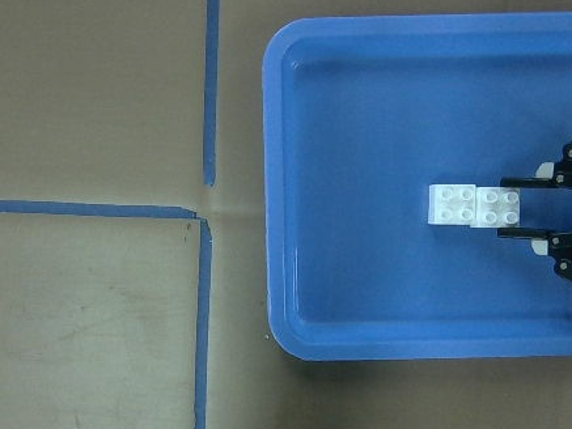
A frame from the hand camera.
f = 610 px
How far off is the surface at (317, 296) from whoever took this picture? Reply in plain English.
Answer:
Roughly 50.4 centimetres.
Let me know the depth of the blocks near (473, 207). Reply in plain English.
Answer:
48.9 centimetres from the camera.
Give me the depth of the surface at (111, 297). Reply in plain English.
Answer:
I'd say 50.0 centimetres.
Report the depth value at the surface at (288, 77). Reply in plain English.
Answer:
It's 49.5 centimetres away.
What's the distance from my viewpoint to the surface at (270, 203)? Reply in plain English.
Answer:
The camera is 46.9 centimetres from the surface at (270, 203).
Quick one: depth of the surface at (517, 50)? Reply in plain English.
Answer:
It's 50.3 centimetres away.
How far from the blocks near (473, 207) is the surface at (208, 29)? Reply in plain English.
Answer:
Approximately 25.6 centimetres.
